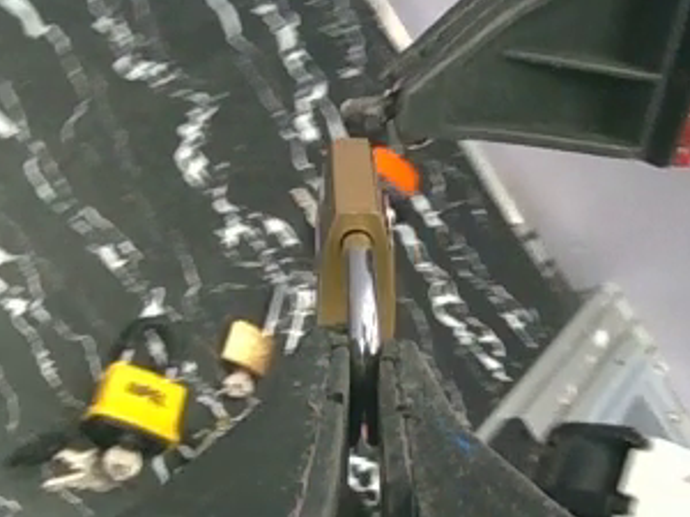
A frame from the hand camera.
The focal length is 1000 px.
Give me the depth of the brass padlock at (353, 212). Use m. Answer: 0.154 m
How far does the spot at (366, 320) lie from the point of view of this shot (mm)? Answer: 150 mm
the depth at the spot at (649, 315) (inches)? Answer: 34.1 in
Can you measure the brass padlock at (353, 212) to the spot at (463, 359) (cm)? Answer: 59.2 cm
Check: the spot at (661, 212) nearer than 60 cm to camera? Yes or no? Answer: no
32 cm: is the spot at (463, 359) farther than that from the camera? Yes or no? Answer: yes
